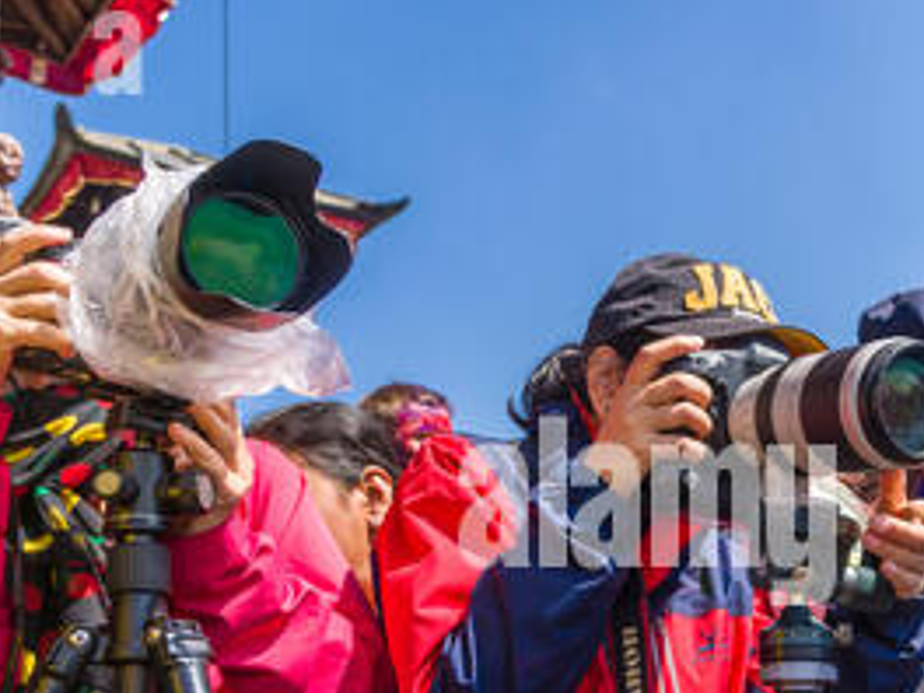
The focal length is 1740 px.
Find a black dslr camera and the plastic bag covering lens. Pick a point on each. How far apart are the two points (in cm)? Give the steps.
Black dslr camera: at (834, 404), depth ≈ 166.0 cm
Plastic bag covering lens: at (173, 330), depth ≈ 154.6 cm
Offset in the image plane ≈ 60.2 cm
Depth offset = 166.0 − 154.6 = 11.4 cm
Distance = √(offset in the image plane² + depth offset²) = √(60.2² + 11.4²) = 61.3 cm
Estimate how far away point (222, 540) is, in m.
1.677
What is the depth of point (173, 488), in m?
1.574
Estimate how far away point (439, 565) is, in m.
1.781
